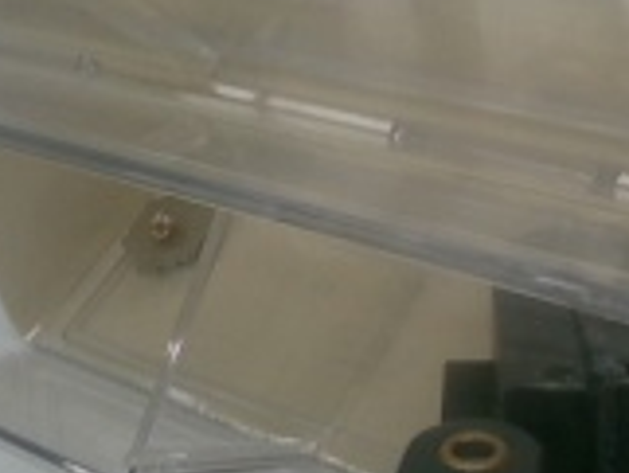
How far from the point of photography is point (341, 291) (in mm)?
307

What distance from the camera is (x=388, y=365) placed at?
28.1 centimetres

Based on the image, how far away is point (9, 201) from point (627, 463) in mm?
275

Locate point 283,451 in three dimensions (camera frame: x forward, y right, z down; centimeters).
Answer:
(27.4, -0.9, 6.8)

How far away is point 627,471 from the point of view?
0.080 meters

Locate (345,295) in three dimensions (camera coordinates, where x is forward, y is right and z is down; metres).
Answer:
(0.305, 0.012, 0.021)

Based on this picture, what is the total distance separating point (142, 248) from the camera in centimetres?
35.0

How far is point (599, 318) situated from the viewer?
10.4cm

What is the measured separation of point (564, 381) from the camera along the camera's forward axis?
0.084 metres

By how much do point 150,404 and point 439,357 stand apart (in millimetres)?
97

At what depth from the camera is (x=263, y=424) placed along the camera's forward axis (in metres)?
0.283

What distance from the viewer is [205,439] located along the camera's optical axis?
28.7cm

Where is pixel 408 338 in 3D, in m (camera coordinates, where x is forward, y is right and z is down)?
(0.285, 0.032, 0.034)

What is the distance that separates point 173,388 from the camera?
0.995 ft

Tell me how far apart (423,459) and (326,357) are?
8.68 inches
